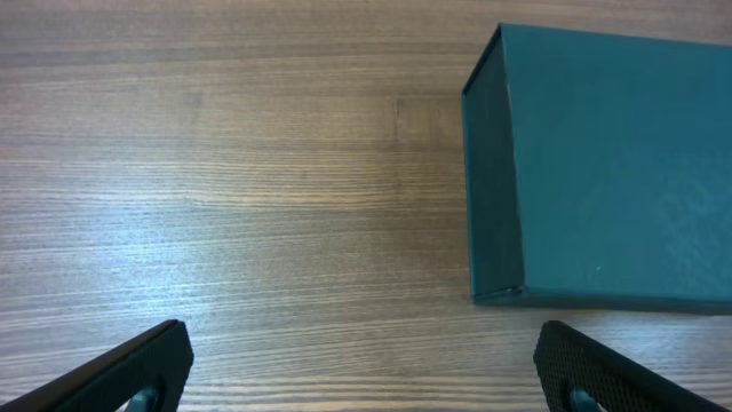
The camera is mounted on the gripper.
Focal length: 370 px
I can touch the box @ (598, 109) with my fingertips by moving 14.9 cm to the right, 2.5 cm up and 16.8 cm forward.
